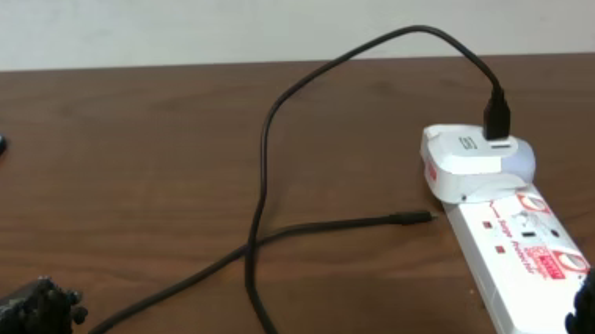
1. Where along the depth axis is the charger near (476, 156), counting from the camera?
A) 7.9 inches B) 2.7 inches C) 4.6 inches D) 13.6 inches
D
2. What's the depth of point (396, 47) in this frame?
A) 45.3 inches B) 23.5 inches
B
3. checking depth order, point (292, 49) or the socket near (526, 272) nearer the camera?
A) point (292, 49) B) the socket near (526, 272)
B
